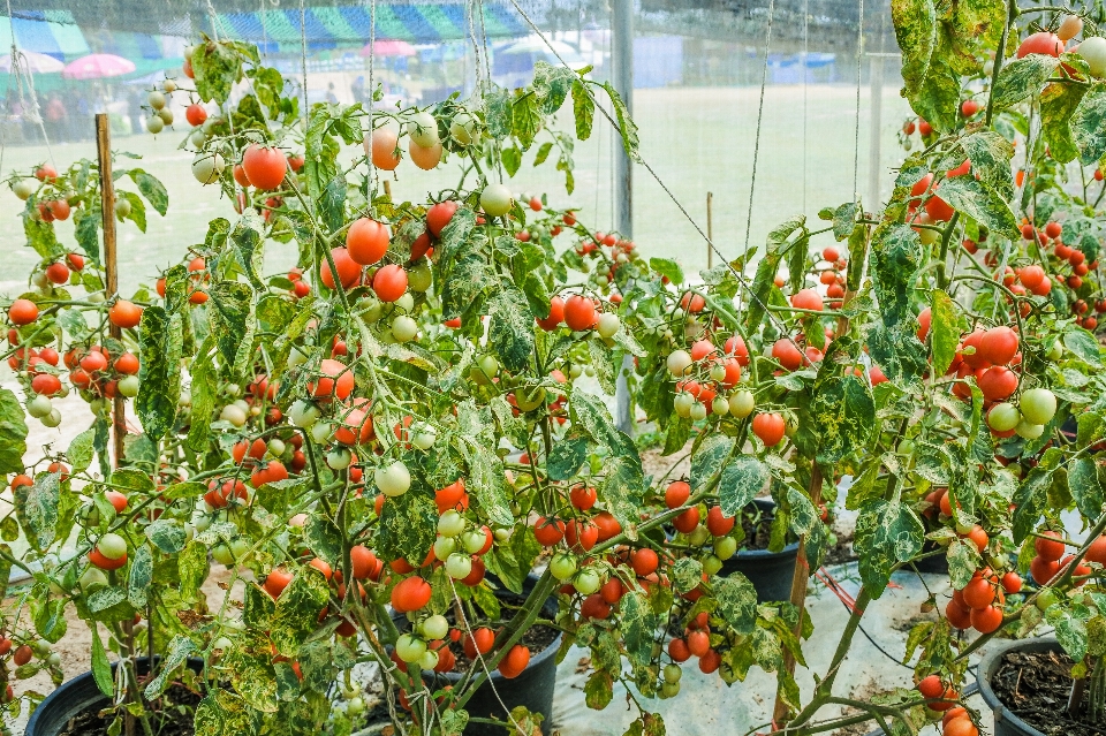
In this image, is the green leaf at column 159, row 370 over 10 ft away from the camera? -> no
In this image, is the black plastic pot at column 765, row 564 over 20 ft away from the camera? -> no
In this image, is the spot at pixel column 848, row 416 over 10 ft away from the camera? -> no
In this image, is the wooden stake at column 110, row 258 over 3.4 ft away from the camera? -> yes
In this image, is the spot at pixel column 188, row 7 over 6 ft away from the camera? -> yes
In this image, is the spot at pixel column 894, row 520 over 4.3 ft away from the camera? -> yes
